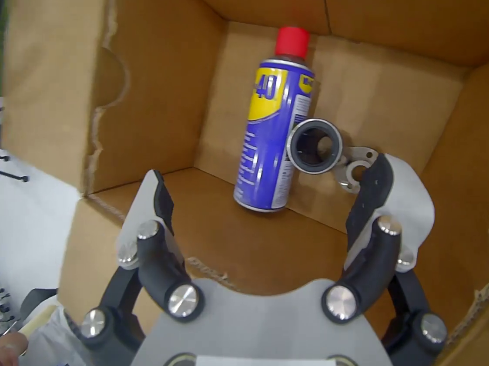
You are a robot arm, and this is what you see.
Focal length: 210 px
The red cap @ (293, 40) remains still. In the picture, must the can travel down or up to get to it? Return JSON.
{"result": "up"}
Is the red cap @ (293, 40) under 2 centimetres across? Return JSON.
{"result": false}
